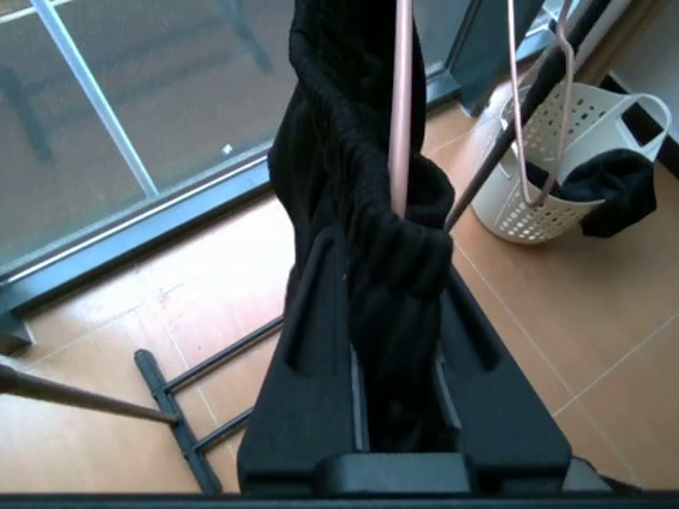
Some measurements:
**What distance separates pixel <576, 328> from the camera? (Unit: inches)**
Roughly 52.8in.

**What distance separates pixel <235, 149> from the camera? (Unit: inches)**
Roughly 51.2in.

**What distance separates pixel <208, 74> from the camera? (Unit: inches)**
Roughly 40.1in.

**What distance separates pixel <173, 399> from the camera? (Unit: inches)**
Roughly 44.2in.

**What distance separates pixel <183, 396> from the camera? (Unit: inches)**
Roughly 45.0in.

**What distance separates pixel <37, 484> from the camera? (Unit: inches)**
Roughly 41.2in.

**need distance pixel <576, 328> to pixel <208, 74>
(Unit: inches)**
Roughly 47.3in.

